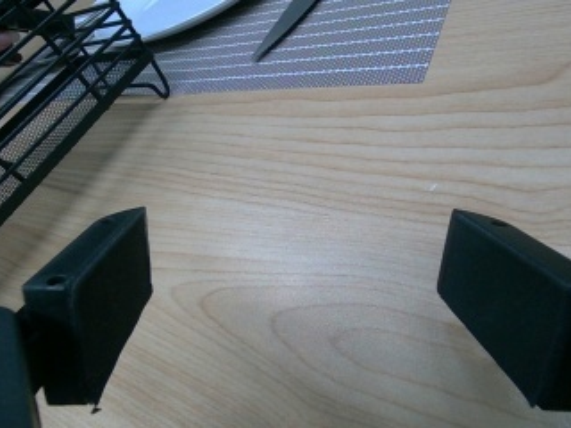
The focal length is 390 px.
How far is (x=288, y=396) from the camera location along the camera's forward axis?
11.4 cm

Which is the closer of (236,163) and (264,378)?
(264,378)

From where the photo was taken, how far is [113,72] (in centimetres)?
23.0

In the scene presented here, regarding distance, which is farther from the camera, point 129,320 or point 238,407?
point 238,407

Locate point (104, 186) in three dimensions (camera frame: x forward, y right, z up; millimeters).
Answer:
(213, -103, 16)

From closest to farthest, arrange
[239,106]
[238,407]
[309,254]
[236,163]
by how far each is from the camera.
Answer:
[238,407] → [309,254] → [236,163] → [239,106]

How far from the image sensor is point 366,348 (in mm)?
115

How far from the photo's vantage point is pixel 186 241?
0.541 feet

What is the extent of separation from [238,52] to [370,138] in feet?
0.43

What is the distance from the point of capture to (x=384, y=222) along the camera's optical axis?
13.9 cm

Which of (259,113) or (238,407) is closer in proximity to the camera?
(238,407)

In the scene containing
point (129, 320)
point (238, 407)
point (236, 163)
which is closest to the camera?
point (129, 320)

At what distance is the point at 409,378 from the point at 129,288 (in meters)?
0.08

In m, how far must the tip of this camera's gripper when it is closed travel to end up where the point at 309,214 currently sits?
0.04

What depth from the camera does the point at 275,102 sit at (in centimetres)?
20.5

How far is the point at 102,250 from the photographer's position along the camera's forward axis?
0.240 feet

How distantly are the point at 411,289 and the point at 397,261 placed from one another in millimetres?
11

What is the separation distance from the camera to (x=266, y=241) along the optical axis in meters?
0.15

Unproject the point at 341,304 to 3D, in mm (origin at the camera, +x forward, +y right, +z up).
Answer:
(126, 18, -29)

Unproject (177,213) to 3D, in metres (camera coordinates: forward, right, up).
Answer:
(0.178, -0.051, 0.000)

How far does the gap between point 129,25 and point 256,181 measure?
13.0 cm

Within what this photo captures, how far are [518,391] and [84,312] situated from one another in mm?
101

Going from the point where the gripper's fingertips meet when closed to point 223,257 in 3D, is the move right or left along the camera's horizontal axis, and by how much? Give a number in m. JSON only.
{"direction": "left", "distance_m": 0.025}

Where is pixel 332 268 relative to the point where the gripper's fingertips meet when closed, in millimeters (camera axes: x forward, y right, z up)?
(22, 16, -12)

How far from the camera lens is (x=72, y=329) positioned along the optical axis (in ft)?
0.20

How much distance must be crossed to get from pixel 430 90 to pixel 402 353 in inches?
4.54

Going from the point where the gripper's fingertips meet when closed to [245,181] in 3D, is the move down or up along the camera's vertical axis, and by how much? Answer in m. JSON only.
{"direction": "up", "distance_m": 0.021}
